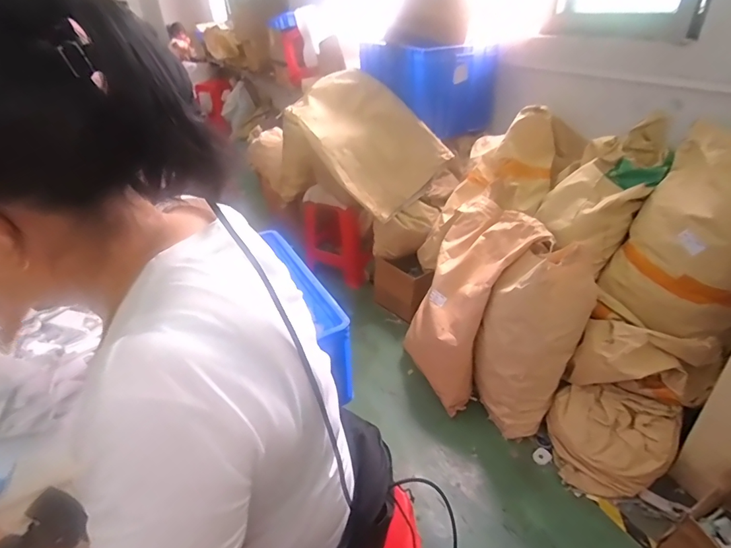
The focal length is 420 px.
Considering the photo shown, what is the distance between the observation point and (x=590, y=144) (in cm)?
133.9

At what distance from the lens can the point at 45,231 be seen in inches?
12.59

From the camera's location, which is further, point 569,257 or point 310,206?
point 310,206

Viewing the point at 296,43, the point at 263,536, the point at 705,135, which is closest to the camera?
the point at 263,536

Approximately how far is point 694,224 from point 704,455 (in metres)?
0.598

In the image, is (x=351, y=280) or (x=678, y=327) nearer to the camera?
(x=678, y=327)

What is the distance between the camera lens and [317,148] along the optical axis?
1.675m

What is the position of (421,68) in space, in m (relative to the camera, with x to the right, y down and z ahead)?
(0.220, -0.795, 1.633)

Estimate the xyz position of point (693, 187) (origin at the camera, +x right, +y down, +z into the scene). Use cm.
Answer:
(84.9, -22.3, 105.2)

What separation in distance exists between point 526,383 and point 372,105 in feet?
3.925

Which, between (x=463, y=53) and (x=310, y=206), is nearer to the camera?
(x=463, y=53)

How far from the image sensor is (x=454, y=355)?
136.3 cm

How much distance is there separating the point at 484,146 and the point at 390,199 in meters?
0.439

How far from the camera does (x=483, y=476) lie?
1247 mm

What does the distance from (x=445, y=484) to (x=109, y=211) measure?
1.193 m

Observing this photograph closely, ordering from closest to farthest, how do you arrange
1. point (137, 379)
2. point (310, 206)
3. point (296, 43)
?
point (137, 379), point (310, 206), point (296, 43)

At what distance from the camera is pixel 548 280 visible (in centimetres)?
114.2

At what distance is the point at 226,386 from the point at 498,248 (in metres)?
1.215

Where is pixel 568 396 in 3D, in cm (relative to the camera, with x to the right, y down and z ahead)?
(63.3, 38.2, 129.0)

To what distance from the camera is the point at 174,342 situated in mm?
314

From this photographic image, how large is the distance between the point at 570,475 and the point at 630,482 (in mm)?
155

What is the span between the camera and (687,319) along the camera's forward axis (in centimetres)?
114.7

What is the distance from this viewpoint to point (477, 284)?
134.1 centimetres
